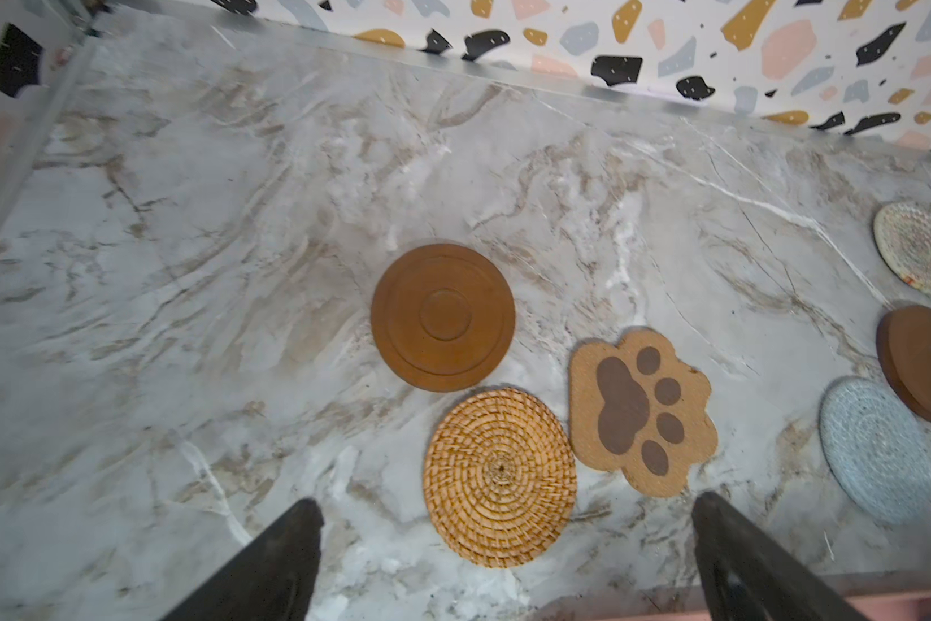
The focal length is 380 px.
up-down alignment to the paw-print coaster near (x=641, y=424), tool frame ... 12.0 cm down.
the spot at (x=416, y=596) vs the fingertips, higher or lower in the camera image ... Lower.
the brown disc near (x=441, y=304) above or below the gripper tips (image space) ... Above.
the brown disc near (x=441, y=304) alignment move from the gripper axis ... 4.5 cm left; 4.4 cm down.
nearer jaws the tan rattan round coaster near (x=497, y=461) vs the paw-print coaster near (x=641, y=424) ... The tan rattan round coaster.
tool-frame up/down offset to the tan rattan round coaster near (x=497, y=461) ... 12.4 cm down.
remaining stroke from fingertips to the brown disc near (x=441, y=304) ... 20.2 cm.
